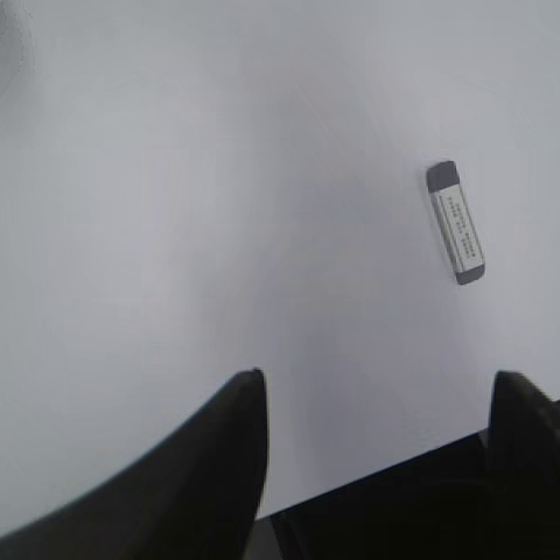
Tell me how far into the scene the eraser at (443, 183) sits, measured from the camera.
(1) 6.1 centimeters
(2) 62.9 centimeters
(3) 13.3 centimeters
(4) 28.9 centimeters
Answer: (4)
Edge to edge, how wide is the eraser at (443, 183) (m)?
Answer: 0.016 meters
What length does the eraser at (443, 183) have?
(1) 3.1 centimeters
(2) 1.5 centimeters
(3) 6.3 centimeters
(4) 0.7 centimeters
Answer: (3)
